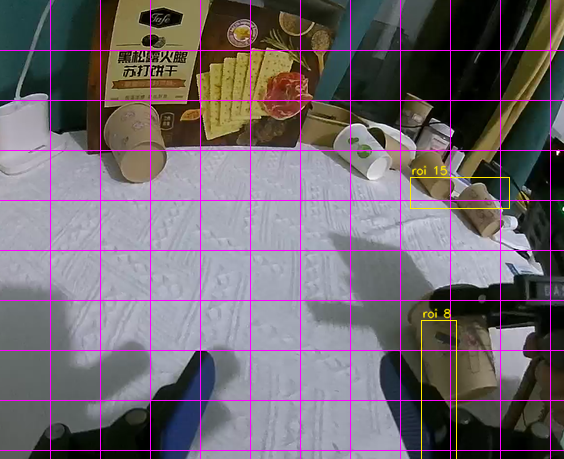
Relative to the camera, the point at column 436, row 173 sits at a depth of 51.1 cm.
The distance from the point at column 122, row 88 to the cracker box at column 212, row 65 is 11.7 cm.
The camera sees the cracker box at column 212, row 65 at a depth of 34.7 cm.
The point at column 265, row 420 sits 15.8 cm from the camera.
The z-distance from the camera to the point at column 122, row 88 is 30.7 cm.
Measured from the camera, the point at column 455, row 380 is 17.3 cm away.
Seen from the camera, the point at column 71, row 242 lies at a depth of 22.0 cm.
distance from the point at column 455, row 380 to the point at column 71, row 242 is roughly 33.4 cm
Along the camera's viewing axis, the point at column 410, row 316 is 23.6 cm out.
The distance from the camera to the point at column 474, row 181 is 63.0 cm.
